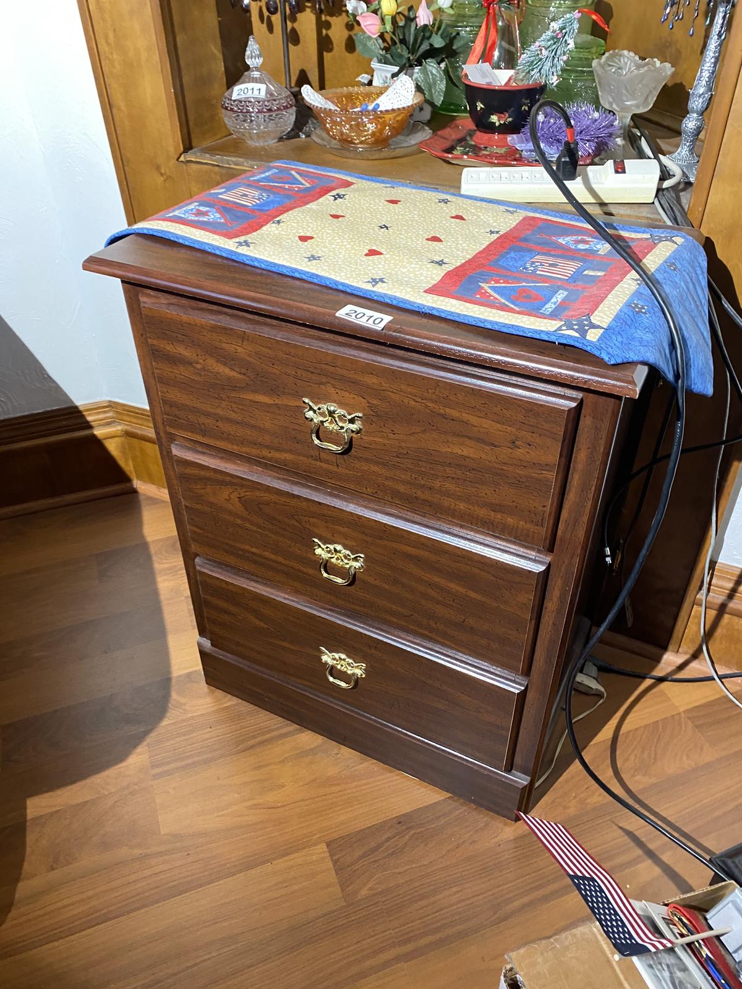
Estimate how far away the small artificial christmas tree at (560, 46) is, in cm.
105.0
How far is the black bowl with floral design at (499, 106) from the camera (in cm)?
106.6
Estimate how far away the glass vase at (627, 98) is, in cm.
104.3
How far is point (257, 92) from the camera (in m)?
1.177
